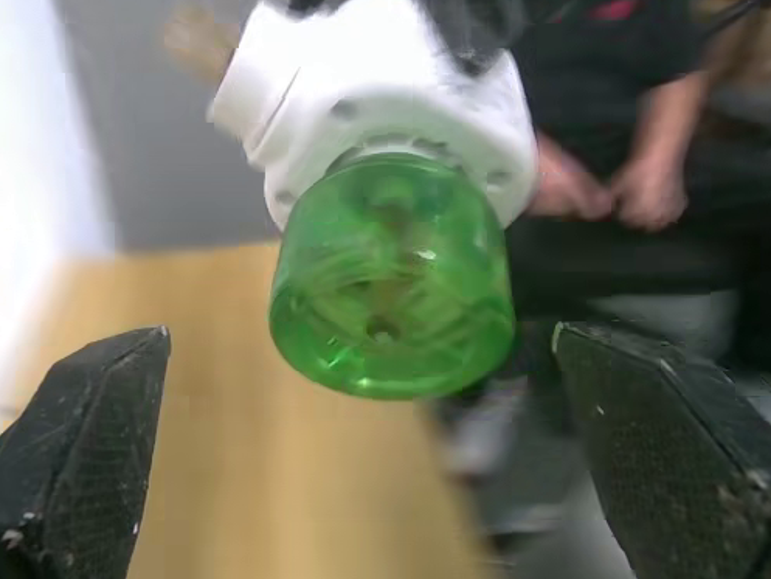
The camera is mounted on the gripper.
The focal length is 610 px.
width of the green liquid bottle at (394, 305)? 1.7 inches
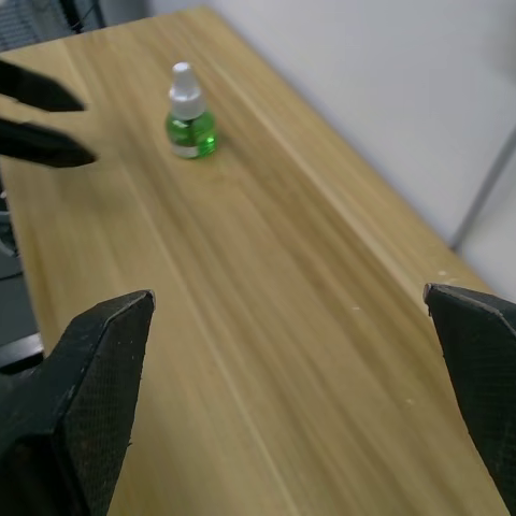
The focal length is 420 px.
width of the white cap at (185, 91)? 1.0 inches
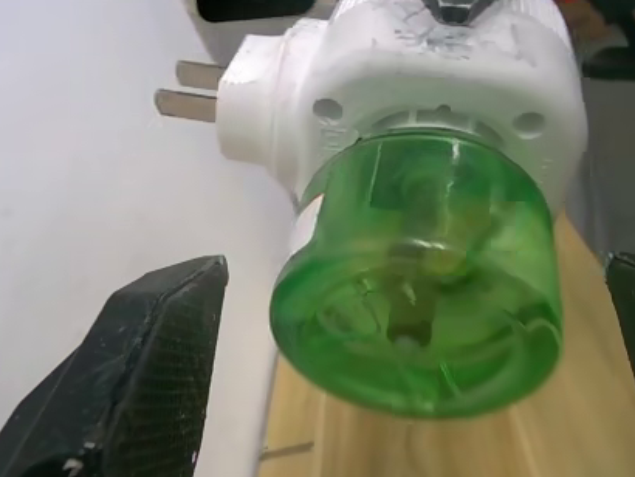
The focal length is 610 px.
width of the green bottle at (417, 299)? 1.6 inches
